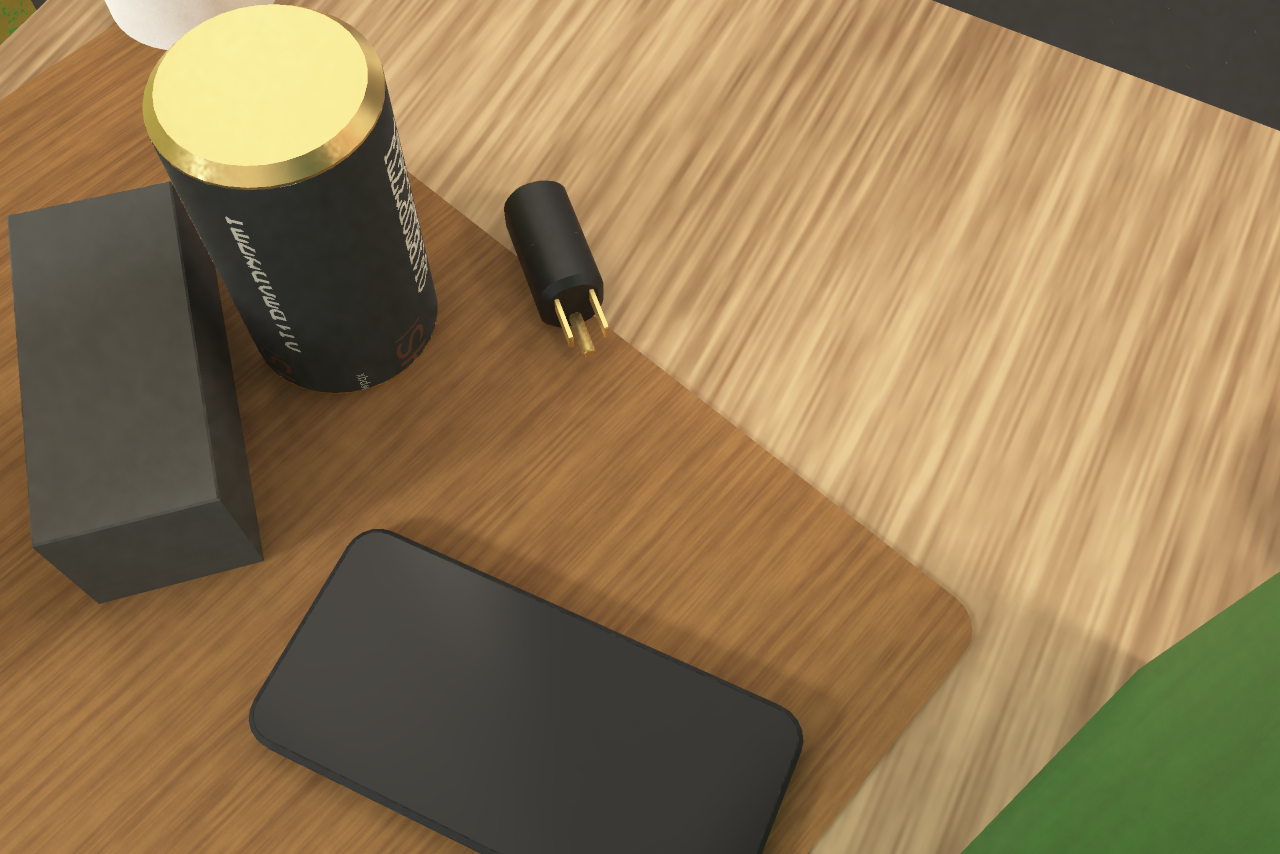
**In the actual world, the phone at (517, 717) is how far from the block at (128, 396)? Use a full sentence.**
The segment joining the phone at (517, 717) and the block at (128, 396) has a length of 0.153 metres.

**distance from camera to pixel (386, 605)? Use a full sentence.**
Measured from the camera, pixel (386, 605) is 0.379 metres away.

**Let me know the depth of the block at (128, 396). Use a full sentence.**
The photo places the block at (128, 396) at a depth of 0.362 metres.

